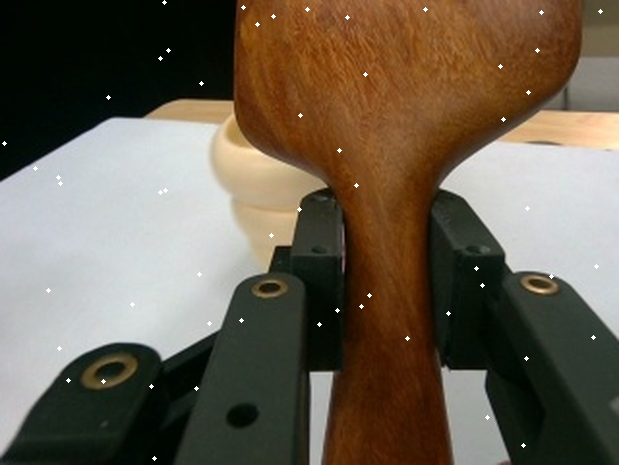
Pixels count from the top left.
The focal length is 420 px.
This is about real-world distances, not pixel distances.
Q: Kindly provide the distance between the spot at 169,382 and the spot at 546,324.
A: 6 cm.
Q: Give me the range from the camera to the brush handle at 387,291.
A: 9 cm.
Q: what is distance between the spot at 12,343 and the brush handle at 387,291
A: 31 cm.
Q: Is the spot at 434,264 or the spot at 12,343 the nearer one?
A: The spot at 434,264.
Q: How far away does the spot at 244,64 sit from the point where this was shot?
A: 10 cm.
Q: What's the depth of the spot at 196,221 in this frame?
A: 36 cm.
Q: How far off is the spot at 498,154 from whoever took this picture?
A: 33 cm.
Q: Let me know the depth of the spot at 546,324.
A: 6 cm.
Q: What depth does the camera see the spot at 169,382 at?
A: 7 cm.
